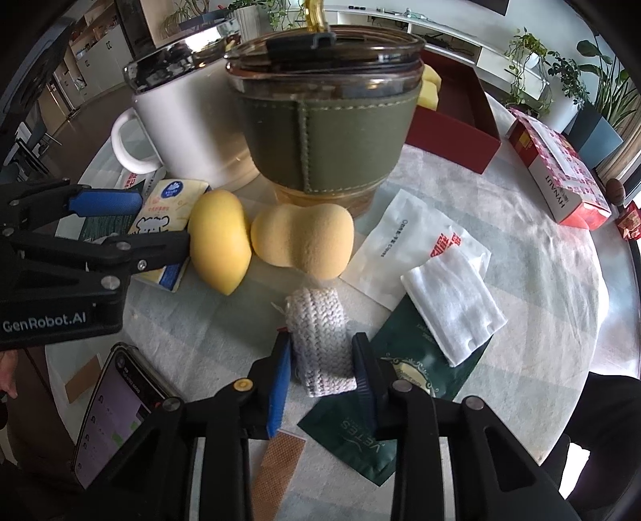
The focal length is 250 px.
(1) distance camera the surface at (x=297, y=353)
Use a full sentence.
Solution: The surface at (x=297, y=353) lies at roughly 11.1 centimeters from the camera.
(2) Distance of the surface at (x=204, y=412) from the lens? Use a full sentence.
Solution: In this image, the depth of the surface at (x=204, y=412) is roughly 6.5 centimeters.
(3) Checking: how far is the surface at (x=506, y=346) from my camera right now? Use a full sentence.
Solution: The image puts the surface at (x=506, y=346) at a depth of 12.2 centimeters.
